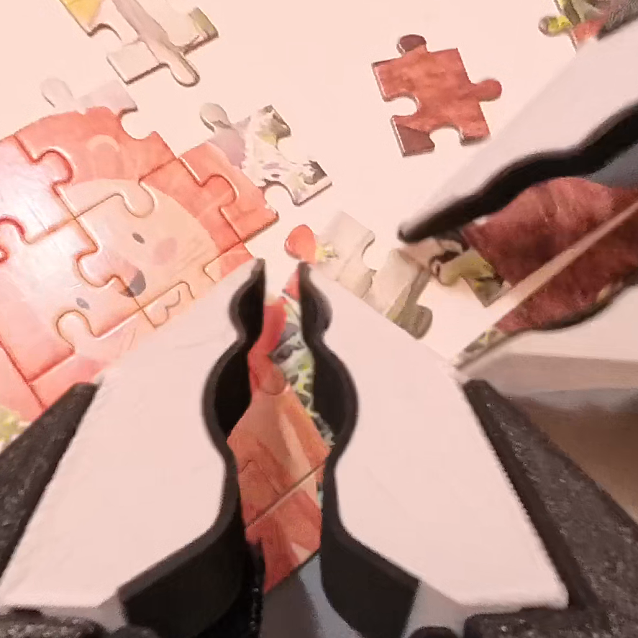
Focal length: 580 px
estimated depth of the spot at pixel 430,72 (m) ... 0.193
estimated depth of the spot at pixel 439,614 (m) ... 0.065
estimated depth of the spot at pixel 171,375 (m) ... 0.095
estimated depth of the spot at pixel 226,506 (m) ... 0.073
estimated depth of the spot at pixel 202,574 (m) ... 0.068
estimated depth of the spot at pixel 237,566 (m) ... 0.077
